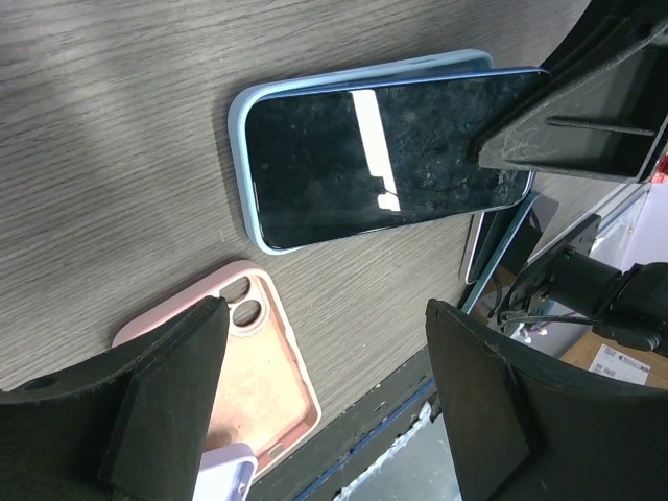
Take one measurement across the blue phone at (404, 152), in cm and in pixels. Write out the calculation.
True size ≈ 6.8 cm
Edges: (393, 81), (415, 223)
Size in the image = sqrt((415 - 393)^2 + (223 - 81)^2) = 144 px
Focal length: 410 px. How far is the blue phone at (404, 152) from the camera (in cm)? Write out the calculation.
Distance from the camera = focal length * true size / size in the image = 410 * 6.8 / 144 = 19.4 cm
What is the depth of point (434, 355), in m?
0.13
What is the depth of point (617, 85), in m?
0.18
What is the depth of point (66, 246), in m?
0.14
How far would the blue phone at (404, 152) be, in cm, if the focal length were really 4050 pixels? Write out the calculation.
Distance from the camera = focal length * true size / size in the image = 4050 * 6.8 / 144 = 191.2 cm
